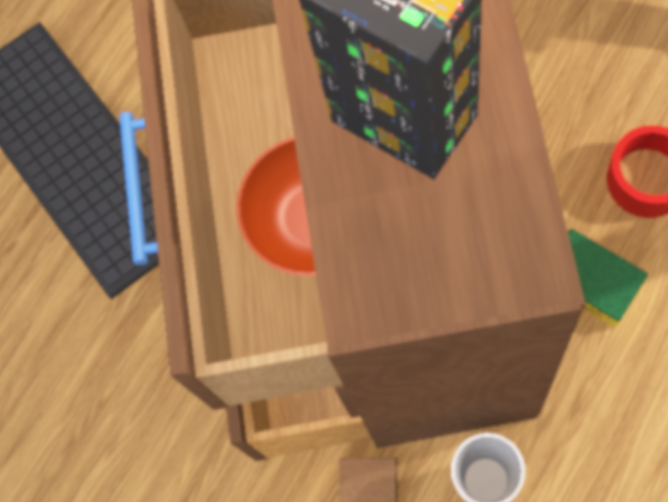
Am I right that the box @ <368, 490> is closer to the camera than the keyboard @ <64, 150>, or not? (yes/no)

yes

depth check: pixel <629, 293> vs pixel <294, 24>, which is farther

pixel <629, 293>

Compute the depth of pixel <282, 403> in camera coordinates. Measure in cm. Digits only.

115.7

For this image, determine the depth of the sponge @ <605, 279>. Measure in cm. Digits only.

113.6

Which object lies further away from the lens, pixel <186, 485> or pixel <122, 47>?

pixel <122, 47>

